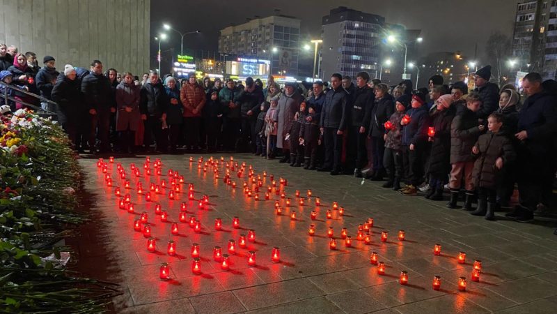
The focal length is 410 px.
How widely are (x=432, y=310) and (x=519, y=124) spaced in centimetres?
426

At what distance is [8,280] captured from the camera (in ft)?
6.97

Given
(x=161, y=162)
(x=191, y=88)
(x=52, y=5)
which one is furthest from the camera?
(x=52, y=5)

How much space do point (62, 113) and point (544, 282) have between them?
9.72 meters

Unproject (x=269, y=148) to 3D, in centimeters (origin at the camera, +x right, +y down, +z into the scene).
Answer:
(-25, -21, 1091)

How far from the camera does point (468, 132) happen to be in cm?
649

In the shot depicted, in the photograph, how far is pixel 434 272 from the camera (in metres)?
4.07

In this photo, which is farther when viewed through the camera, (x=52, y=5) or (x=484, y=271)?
(x=52, y=5)

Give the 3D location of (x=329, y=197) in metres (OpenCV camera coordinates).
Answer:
(0.87, 0.68, 7.02)

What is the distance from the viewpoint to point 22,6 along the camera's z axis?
1380cm

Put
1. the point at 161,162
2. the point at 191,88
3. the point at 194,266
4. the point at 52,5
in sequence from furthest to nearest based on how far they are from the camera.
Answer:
the point at 52,5 → the point at 191,88 → the point at 161,162 → the point at 194,266

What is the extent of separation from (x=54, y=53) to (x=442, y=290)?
1507 cm

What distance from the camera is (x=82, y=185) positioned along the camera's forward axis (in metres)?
6.83

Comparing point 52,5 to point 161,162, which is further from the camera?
point 52,5

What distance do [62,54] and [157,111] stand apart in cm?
645

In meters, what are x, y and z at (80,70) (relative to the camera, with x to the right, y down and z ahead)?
(-5.09, -2.21, 10.66)

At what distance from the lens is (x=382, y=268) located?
396 cm

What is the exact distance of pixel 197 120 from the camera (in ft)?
37.6

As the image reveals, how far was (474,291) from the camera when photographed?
3.68 m

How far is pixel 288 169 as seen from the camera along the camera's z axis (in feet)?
31.1

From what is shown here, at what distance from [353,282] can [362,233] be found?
1.32 metres

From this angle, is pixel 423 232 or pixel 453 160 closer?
pixel 423 232

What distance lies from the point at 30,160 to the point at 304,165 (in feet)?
21.4
